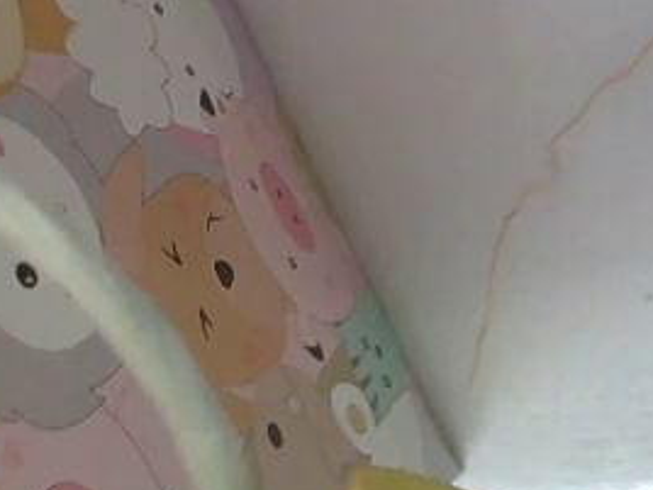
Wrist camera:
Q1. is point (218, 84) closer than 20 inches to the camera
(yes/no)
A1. Yes

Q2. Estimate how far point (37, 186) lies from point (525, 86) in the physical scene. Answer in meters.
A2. Approx. 0.148 meters

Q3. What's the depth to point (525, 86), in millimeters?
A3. Approx. 280 millimeters

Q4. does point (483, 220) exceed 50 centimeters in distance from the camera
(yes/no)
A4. No

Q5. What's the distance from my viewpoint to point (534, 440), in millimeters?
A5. Approx. 308 millimeters

